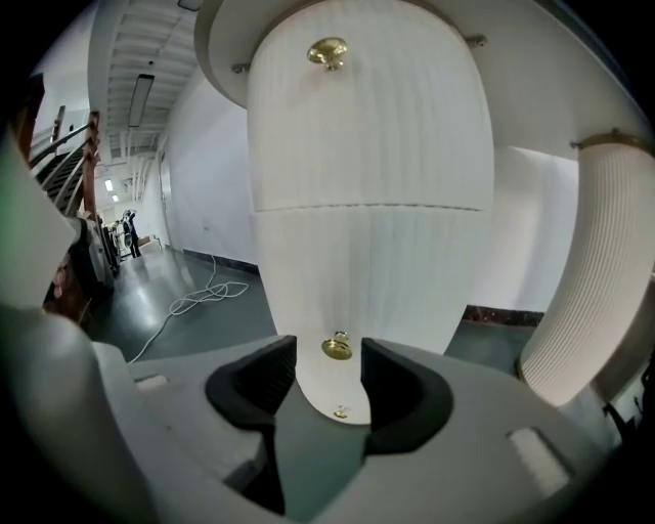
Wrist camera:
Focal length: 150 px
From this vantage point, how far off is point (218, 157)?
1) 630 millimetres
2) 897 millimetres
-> 2)
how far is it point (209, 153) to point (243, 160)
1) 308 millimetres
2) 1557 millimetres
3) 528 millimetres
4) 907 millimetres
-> 3)
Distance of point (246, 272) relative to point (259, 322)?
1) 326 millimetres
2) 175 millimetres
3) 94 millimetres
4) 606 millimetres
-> 4)
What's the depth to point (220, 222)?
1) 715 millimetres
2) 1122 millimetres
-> 2)
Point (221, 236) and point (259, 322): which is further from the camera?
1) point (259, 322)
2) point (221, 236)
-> 2)
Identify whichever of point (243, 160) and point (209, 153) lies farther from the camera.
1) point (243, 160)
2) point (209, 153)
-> 2)
